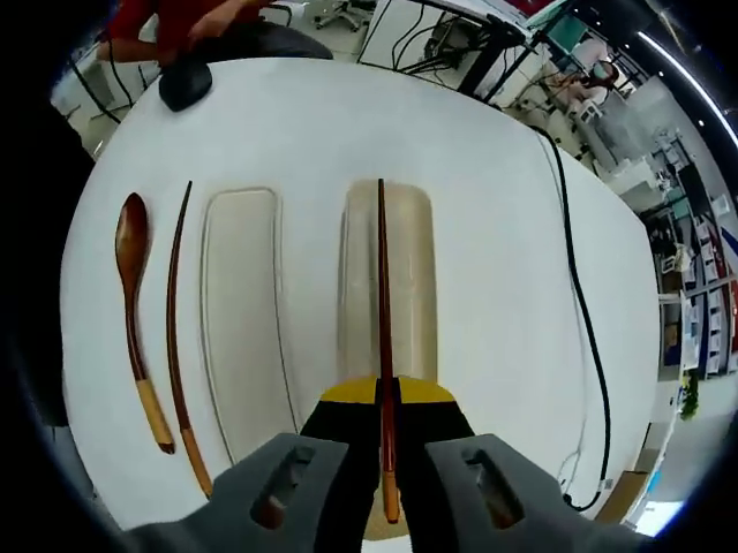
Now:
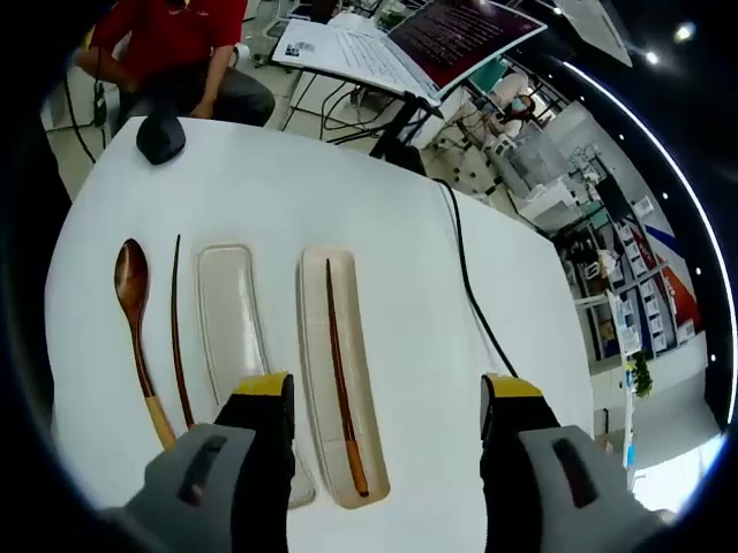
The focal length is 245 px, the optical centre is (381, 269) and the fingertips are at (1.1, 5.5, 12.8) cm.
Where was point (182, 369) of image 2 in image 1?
[176, 344]
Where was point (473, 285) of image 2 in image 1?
[576, 262]
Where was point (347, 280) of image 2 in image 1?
[420, 231]
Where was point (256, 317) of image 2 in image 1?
[274, 276]
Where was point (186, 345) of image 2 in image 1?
[182, 314]
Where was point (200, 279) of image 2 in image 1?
[207, 231]
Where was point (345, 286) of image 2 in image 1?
[416, 239]
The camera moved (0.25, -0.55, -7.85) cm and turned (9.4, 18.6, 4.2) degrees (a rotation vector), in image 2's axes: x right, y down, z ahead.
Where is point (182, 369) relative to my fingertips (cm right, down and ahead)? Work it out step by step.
Match in image 1: (176, 344)
Lens distortion: too large to triangulate
Depth: about 13.2 cm
Right of the camera: about -15.7 cm
Down from the camera: about 7.9 cm
Offset = (right, down, depth) - fingertips = (-15.7, 7.9, 13.2) - (1.1, 5.5, 12.8) = (-16.8, 2.4, 0.4) cm
Between the fingers? no
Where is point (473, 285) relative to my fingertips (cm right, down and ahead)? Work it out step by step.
Match in image 1: (576, 262)
Lens distortion: too large to triangulate
Depth: about 35.7 cm
Right of the camera: about 14.1 cm
Down from the camera: about 2.3 cm
Offset = (right, down, depth) - fingertips = (14.1, 2.3, 35.7) - (1.1, 5.5, 12.8) = (13.0, -3.2, 22.9) cm
Between the fingers? no
